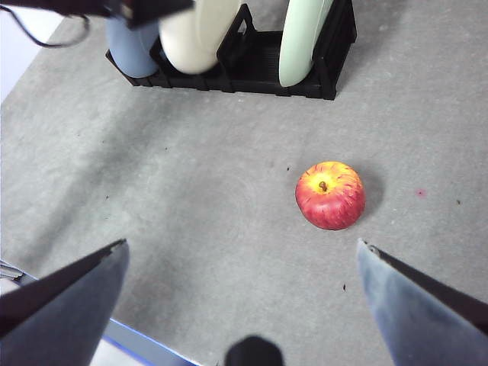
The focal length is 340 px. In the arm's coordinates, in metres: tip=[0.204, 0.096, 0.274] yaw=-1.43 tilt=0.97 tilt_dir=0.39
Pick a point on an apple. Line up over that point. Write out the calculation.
Apple: at (329, 195)
Spot straight below the gripper: (339, 340)
Gap right in the image ≈ 0.016 m (as if seen from straight overhead; perspective puts the point's pixel left of the landing spot)
Gap up in the image ≈ 0.125 m
Image right, in the arm's axes = (cos(yaw), sin(yaw)) = (cos(-1.43), sin(-1.43)) = (0.140, -0.990)
Image up, in the arm's axes = (-sin(yaw), cos(yaw)) = (0.990, 0.140)
Move = gap right * image right + gap up * image up = 0.016 * (0.140, -0.990) + 0.125 * (0.990, 0.140) = (0.126, 0.002) m
Target = tip + move = (0.204, 0.096) + (0.126, 0.002) = (0.330, 0.098) m
Distance to move = sqrt(0.126^2 + 0.002^2) = 0.126 m
Already lined up (within 0.02 m)? 0.126 >= 0.02, so no
